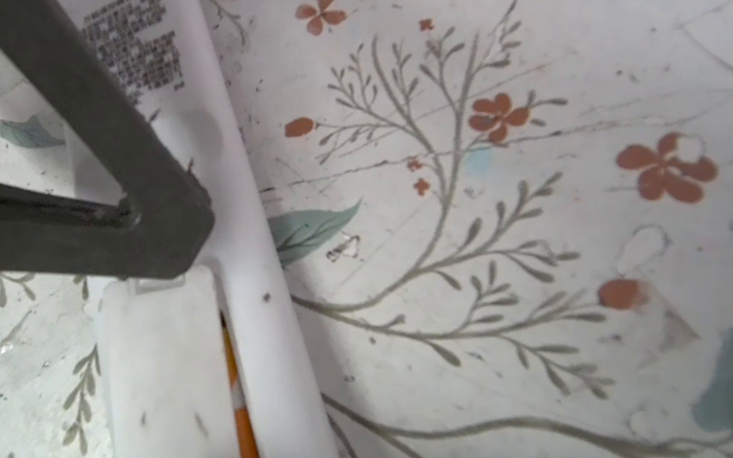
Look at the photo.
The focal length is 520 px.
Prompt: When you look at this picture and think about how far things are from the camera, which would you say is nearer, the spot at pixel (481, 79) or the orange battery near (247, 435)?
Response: orange battery near (247, 435)

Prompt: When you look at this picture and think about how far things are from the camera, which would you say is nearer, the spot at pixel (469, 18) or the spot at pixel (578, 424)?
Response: spot at pixel (578, 424)

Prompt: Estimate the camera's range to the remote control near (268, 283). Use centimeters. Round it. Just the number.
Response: 12

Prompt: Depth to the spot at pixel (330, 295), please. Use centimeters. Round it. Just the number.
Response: 13

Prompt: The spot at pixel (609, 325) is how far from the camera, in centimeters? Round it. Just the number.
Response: 13

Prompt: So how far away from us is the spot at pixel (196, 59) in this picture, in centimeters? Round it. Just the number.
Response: 13

